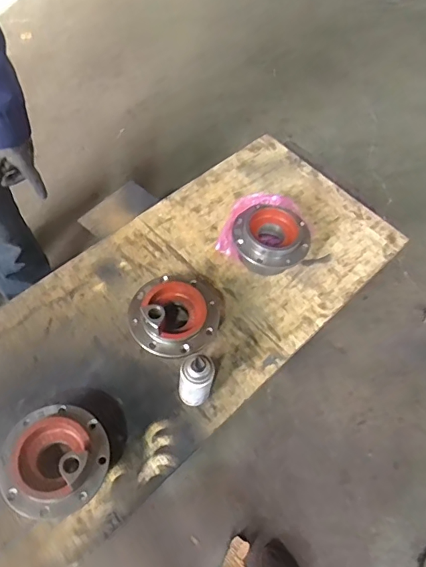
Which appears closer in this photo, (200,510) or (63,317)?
(63,317)

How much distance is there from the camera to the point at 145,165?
1.90 m

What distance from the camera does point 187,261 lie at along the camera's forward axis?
111.7 cm

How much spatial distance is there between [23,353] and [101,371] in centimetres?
16.5

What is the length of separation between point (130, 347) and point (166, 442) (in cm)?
21.3

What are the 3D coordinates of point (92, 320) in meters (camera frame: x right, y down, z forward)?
(-0.260, 0.080, 1.016)

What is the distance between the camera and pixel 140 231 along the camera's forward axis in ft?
3.80

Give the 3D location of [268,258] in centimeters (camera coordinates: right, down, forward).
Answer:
(12.5, -5.6, 105.5)

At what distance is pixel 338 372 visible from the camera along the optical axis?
1476mm

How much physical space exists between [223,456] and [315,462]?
0.882 ft

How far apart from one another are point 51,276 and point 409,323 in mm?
1174

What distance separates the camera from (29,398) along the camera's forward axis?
36.07 inches

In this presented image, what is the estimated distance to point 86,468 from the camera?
2.506 ft

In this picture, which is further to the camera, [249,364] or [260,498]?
[260,498]

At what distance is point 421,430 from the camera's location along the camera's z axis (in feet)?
4.71

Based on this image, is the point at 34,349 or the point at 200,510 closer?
the point at 34,349

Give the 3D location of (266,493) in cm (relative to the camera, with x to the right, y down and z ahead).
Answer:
(14.9, 58.8, 132.8)

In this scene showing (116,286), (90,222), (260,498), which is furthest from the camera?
(260,498)

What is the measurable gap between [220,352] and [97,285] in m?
0.31

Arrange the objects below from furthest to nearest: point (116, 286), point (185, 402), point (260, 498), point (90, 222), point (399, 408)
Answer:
1. point (399, 408)
2. point (260, 498)
3. point (90, 222)
4. point (116, 286)
5. point (185, 402)

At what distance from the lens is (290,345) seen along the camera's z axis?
3.353 feet

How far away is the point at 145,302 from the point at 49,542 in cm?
45.1

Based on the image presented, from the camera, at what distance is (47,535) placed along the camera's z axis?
80.4 centimetres
